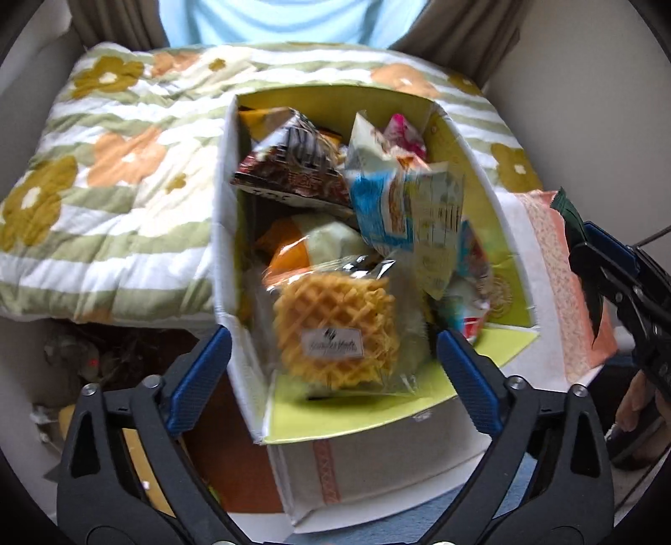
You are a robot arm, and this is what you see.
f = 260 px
What's the distance to the open snack box at (224, 218) from the camera position?
Options: 0.094 m | 0.048 m | 0.184 m | 0.025 m
Answer: 0.184 m
What's the depth of the floor at (234, 454) in this frame?
Options: 2.788 m | 0.683 m | 5.633 m | 1.380 m
Answer: 0.683 m
Find the depth of the surface at (237, 450).
Options: 0.104 m | 0.369 m | 0.196 m | 0.694 m
Answer: 0.694 m
